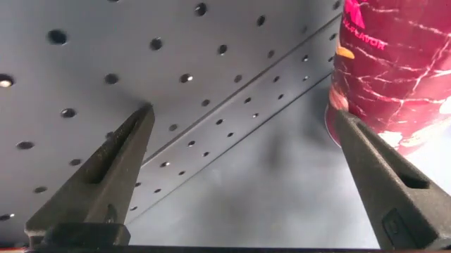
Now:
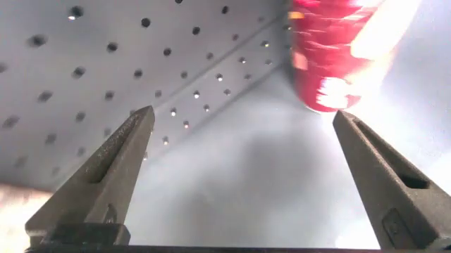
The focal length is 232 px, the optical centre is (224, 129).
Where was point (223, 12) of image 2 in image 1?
[259, 24]
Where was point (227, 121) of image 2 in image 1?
[255, 152]
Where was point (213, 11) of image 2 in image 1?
[246, 24]
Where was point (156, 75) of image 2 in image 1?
[172, 106]
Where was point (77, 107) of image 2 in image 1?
[71, 153]
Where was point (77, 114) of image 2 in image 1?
[72, 160]
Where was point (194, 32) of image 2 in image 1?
[221, 51]
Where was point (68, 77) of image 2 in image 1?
[56, 120]
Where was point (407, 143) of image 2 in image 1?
out of view
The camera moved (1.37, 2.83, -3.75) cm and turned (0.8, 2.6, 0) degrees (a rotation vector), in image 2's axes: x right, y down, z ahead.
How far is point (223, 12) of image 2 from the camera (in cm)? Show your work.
Same point in image 1: (259, 24)
Lens distortion: small
Without the rotation = (259, 24) rotated by (-0.8, -2.6, 0) degrees = (248, 28)
Shift in x = 248 − 223 = 25 px
Pixels from centre = 248 − 224 = 24 px
Depth = (focal length × move right − pixels from centre × move ahead) ÷ shift = (232 × 1.37 − 24 × (-3.75)) ÷ 25 = (317.84 − (-90)) ÷ 25 = 407.84 ÷ 25 = 16.3 cm
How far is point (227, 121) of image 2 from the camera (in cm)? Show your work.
Same point in image 1: (255, 152)
Lens distortion: small
Without the rotation = (255, 152) rotated by (-0.8, -2.6, 0) degrees = (244, 155)
Shift in y = 155 − 121 = 34 px
Pixels from centre = 155 − 129 = 26 px
Depth = (focal length × move down − pixels from centre × move ahead) ÷ shift = (232 × 2.83 − 26 × (-3.75)) ÷ 34 = (656.56 − (-97.5)) ÷ 34 = 754.06 ÷ 34 = 22.2 cm
